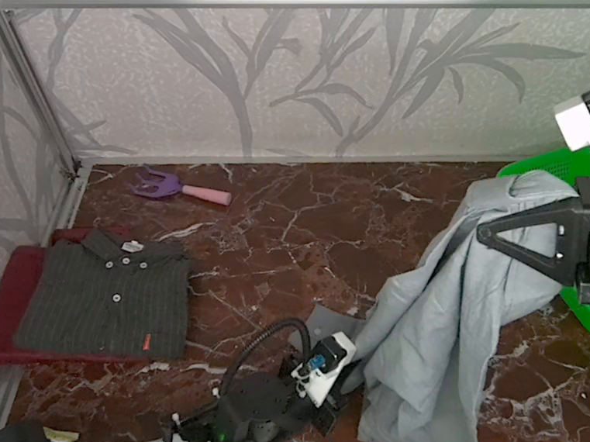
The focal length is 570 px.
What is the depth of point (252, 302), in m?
1.027
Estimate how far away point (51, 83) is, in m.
1.122
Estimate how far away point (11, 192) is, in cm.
107.5
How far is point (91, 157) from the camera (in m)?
1.295
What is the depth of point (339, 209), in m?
1.172
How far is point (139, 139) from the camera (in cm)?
126.1
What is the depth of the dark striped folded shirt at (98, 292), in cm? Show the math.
Endpoints: (27, 283), (170, 301)
Actual size ≈ 23.6 cm
Size in pixels = √((170 − 27)² + (301 − 283)²) = 144 px
Distance = focal length × actual size / size in pixels = 570 × 23.6 / 144 = 93.4 cm
